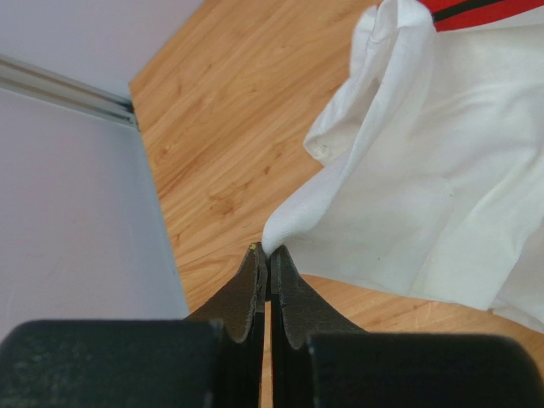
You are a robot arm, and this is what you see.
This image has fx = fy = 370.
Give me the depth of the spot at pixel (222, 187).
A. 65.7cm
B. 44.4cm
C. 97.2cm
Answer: B
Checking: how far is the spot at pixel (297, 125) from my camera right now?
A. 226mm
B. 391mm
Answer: B
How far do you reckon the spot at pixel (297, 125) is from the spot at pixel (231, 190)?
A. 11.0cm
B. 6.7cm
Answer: A
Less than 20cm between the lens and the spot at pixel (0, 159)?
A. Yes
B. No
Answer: B
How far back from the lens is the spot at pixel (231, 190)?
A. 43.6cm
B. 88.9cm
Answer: A
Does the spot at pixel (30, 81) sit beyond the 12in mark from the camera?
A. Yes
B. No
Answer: A
